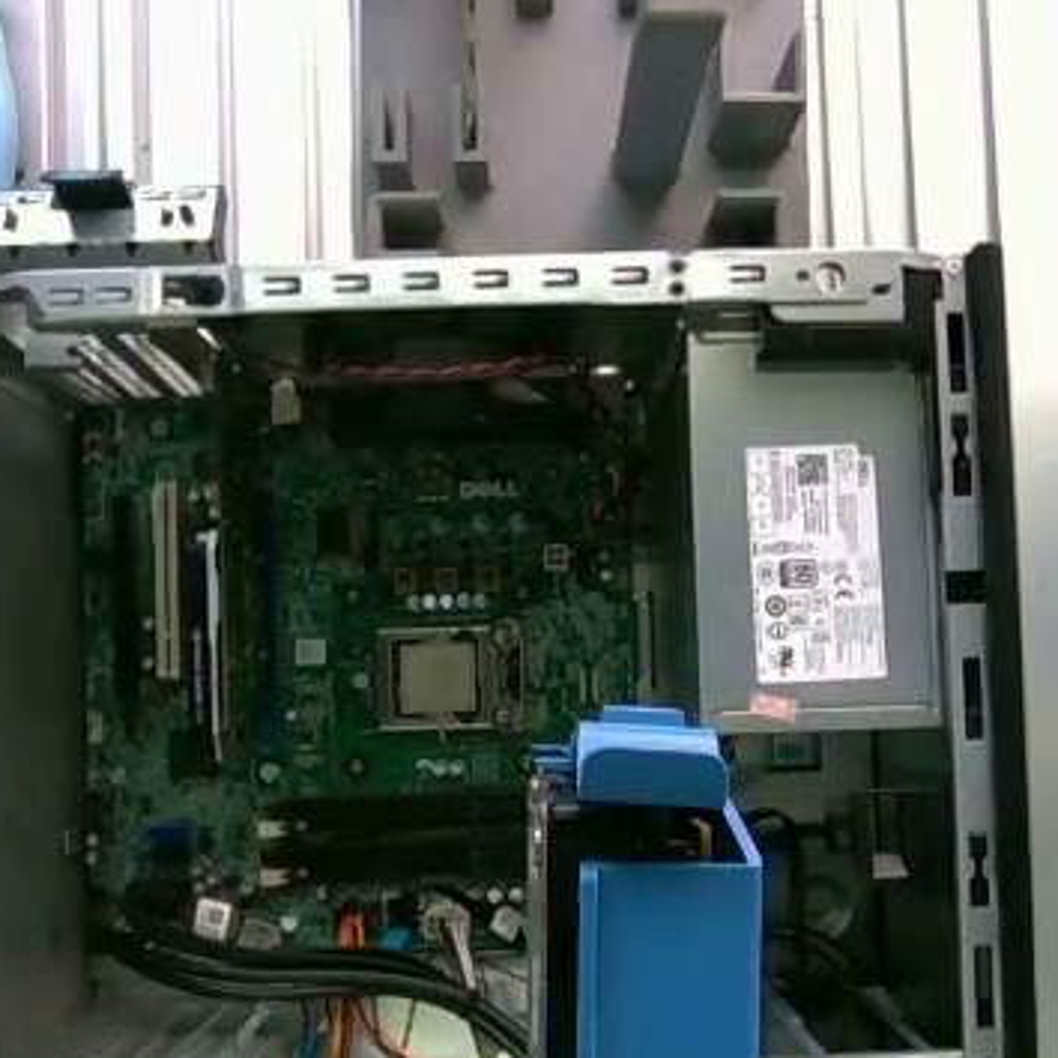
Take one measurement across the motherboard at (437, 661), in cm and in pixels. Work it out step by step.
True span ≈ 24.3 cm
Opposite edges: (88, 667), (637, 658)
Span in the image = √((637 - 88)² + (667 - 658)²) = 549 px
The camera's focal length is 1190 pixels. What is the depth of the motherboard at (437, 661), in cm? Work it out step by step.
Depth = focal length × true span / span in the image = 1190 × 24.3 / 549 = 52.7 cm
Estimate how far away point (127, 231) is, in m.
0.415
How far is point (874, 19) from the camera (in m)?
0.557
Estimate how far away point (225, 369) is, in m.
0.464
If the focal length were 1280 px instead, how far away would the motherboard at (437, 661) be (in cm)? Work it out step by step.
Depth = focal length × true span / span in the image = 1280 × 24.3 / 549 = 56.7 cm
